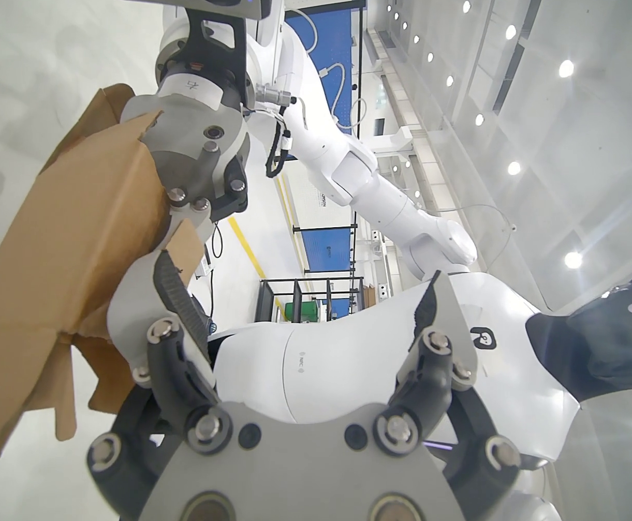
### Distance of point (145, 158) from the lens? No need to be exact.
The depth is 0.1 metres.

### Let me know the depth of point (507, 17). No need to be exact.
I'd say 3.3 metres.

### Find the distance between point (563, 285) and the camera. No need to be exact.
It's about 3.1 metres away.

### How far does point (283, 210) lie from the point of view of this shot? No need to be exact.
I'd estimate 3.7 metres.

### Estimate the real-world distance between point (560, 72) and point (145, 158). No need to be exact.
approx 4.7 metres

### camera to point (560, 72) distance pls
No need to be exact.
I'd estimate 2.8 metres.

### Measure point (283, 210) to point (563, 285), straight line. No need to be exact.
My estimate is 3.9 metres.

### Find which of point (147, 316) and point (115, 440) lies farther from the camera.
point (147, 316)

